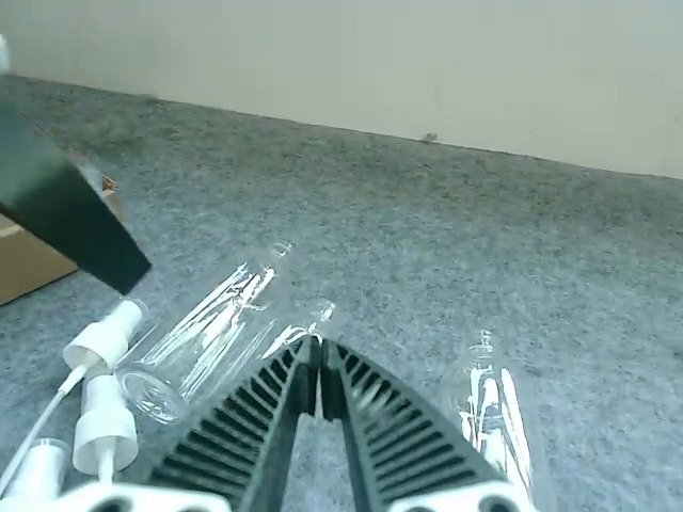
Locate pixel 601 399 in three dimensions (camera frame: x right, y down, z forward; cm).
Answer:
(12.5, 7.2, 24.4)

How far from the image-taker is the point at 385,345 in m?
0.258

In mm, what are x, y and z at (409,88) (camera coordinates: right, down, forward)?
(48, -145, 415)

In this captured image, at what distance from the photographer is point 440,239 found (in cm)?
33.2

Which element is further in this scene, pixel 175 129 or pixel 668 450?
pixel 175 129

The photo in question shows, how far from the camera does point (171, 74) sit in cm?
44.4

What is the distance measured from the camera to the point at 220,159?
1.270 feet

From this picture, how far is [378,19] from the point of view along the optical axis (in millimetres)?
385

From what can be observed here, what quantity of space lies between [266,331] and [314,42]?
26.5 cm

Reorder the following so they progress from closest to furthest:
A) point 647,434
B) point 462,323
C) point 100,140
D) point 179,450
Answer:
point 179,450, point 647,434, point 462,323, point 100,140

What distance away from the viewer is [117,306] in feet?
0.799

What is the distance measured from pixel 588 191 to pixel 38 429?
0.397m

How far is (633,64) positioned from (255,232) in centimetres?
31.7

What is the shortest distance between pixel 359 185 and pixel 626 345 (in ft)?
0.690

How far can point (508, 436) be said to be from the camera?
223mm

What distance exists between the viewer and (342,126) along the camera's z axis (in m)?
0.448

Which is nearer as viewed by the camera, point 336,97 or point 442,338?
point 442,338

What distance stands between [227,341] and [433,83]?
0.282 m

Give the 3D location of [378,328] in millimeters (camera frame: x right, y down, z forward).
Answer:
(14, 40, 267)

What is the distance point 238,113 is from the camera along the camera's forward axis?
45.0cm

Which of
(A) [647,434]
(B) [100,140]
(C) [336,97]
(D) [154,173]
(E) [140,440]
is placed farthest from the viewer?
(C) [336,97]

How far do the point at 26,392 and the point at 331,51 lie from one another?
12.89 inches

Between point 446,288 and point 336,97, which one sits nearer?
point 446,288
